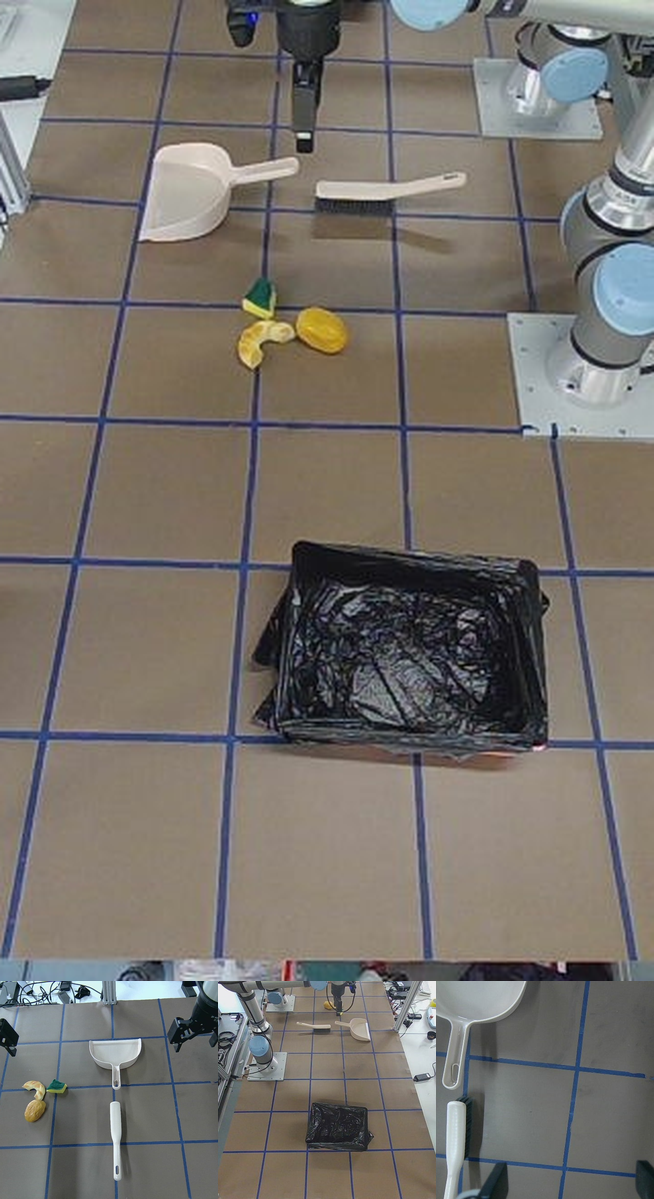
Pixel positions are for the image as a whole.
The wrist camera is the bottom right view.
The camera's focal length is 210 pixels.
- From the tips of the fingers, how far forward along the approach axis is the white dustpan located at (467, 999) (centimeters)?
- 30.8 centimeters
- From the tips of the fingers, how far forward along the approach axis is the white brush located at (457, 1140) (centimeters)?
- 26.9 centimeters
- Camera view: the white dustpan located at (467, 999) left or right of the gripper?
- left
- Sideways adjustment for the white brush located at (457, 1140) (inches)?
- left 8.5 inches
